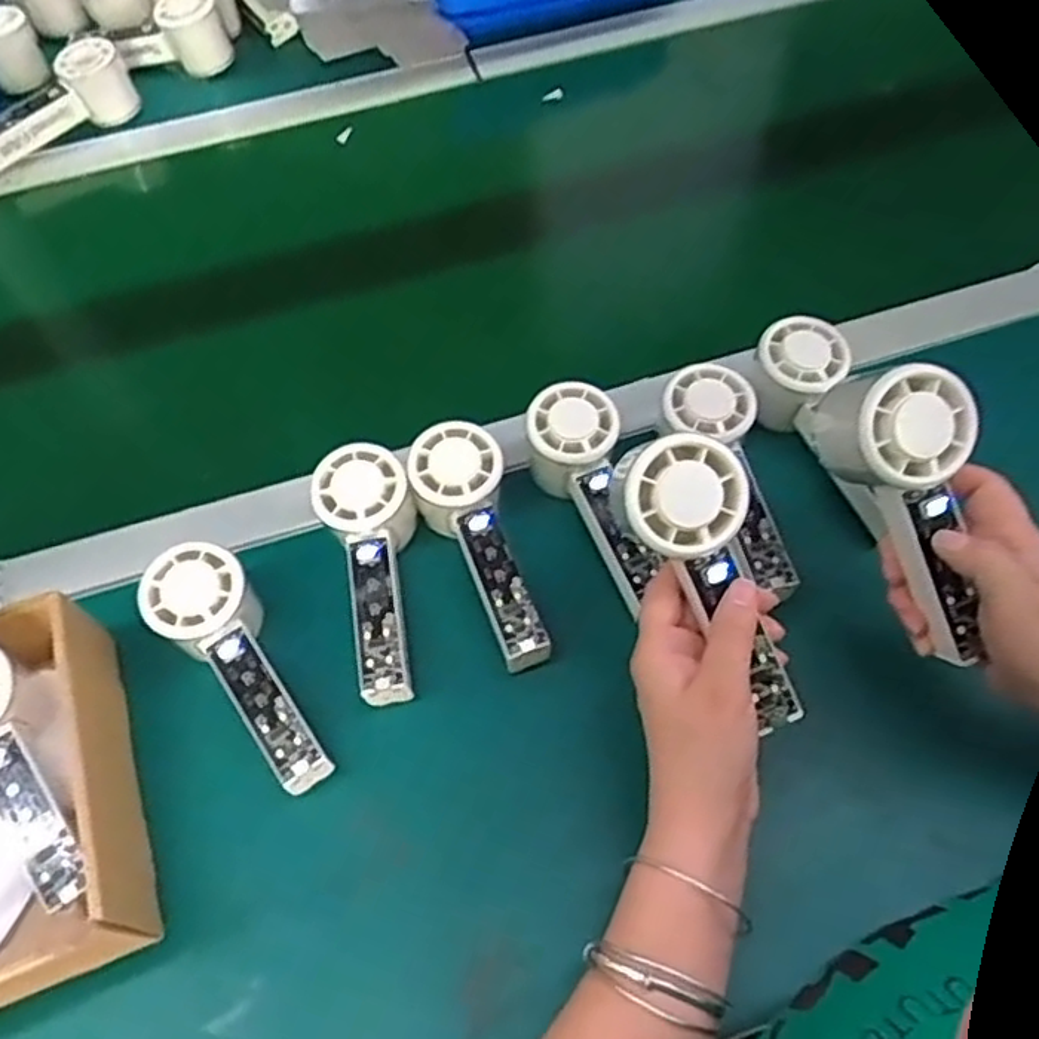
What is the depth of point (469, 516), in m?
0.504
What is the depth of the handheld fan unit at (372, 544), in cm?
52.1
